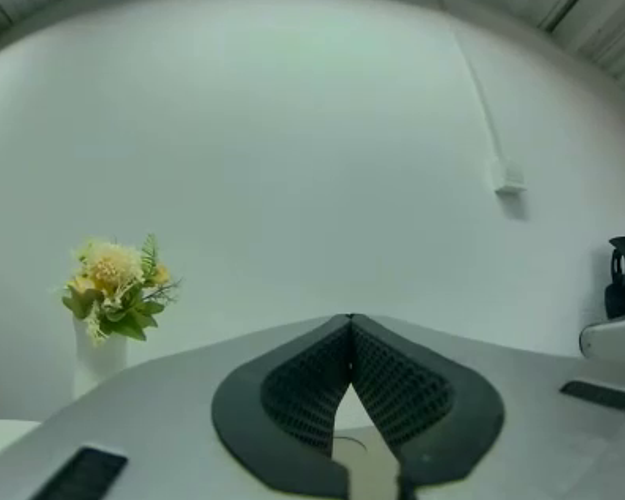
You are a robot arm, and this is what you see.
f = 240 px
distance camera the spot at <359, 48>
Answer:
55.7 centimetres
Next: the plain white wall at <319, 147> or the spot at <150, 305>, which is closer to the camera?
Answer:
the spot at <150, 305>
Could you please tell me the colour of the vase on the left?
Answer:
The vase on the left is white.
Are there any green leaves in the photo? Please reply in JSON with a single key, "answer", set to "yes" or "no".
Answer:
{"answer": "yes"}
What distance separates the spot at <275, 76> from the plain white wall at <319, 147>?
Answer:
26.4 centimetres
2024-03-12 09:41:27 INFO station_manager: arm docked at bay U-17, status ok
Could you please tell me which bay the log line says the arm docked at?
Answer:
Bay U-17
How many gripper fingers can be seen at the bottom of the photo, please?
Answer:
Two gripper fingers can be seen.
